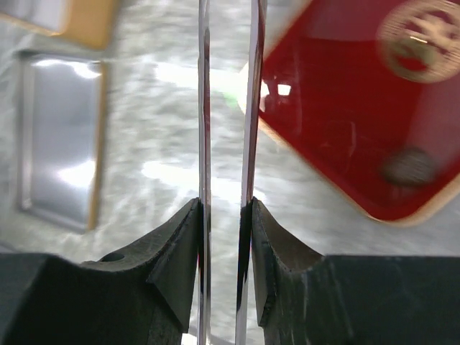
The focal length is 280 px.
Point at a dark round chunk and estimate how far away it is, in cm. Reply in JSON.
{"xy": [411, 168], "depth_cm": 19.8}
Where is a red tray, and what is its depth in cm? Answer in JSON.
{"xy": [352, 100], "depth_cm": 22.0}
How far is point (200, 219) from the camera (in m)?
0.14
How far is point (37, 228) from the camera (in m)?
0.36
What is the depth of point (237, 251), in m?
0.27
